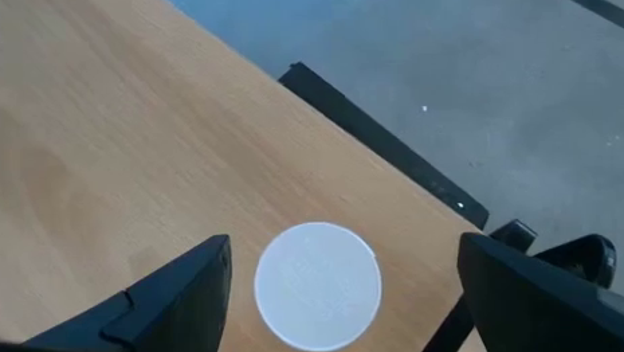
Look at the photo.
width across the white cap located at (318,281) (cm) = 4.4
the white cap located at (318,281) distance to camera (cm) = 15.3
